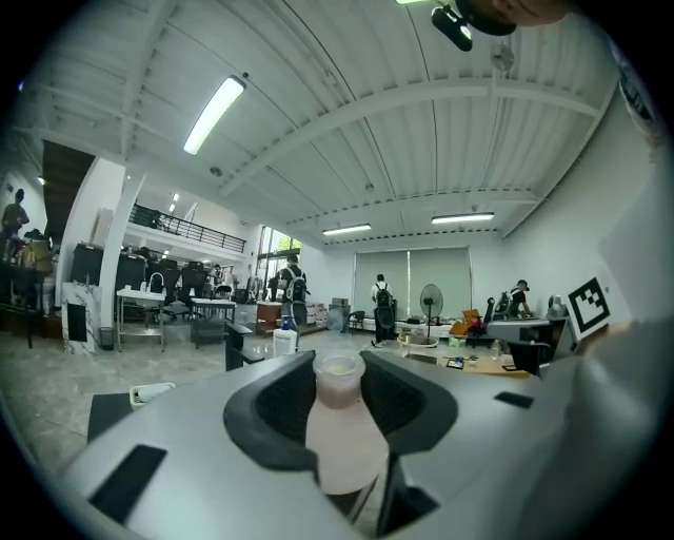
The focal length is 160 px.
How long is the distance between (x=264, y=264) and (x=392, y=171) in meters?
5.36

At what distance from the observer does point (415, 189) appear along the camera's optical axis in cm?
242.6

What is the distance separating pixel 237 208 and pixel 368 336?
4.64 m

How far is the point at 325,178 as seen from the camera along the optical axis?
2410 mm

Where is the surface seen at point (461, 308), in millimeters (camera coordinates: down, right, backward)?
(1053, 3603, -3794)

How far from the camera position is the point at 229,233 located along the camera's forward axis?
17.868 feet

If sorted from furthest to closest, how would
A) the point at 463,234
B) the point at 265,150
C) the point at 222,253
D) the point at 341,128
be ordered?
the point at 222,253 → the point at 463,234 → the point at 265,150 → the point at 341,128

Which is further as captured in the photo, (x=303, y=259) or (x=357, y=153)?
(x=303, y=259)

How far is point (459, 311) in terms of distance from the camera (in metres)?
3.82

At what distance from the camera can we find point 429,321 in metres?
3.42

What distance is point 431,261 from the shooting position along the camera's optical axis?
4.34 meters

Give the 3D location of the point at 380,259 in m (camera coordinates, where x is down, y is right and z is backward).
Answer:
(-0.384, 1.469, -5.078)

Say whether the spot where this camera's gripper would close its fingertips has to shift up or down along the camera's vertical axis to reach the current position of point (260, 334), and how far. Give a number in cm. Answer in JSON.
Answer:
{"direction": "down", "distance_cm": 143.3}

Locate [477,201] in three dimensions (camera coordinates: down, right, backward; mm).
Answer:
(-1287, 2611, -2211)

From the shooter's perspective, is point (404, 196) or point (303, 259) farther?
point (303, 259)

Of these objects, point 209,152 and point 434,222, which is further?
point 434,222

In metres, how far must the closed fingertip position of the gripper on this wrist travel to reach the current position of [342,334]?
4.65

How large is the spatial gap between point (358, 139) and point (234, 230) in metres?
5.85

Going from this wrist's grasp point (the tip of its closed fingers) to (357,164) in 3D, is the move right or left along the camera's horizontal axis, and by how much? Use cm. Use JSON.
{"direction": "right", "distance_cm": 30.8}

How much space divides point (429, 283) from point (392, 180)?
3.28m

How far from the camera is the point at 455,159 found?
161.9cm

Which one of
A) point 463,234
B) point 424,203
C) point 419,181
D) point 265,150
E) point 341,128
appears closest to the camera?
point 341,128

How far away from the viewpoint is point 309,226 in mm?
3937

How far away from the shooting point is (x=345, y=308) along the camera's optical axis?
496.9 cm

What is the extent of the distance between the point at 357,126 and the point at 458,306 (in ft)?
15.95

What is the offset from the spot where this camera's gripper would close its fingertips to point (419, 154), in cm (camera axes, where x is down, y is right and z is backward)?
(-162.1, 111.2, -158.5)

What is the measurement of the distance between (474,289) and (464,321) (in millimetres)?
946
